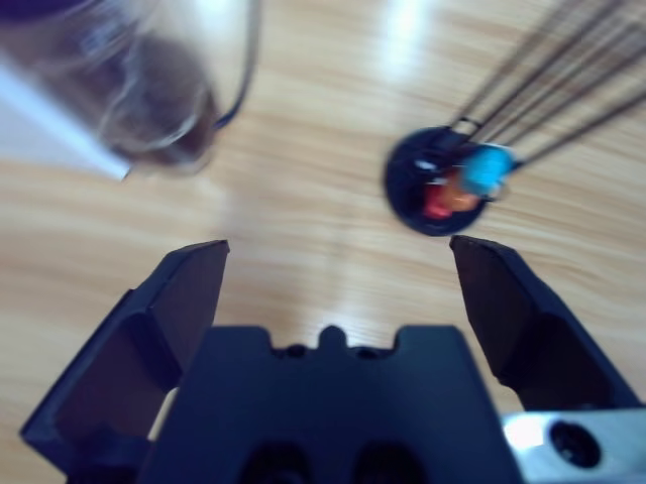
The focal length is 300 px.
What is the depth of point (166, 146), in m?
0.221
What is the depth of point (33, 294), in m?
0.245
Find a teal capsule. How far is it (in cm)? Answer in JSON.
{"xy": [488, 165], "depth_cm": 19.3}
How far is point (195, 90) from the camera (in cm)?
20.8
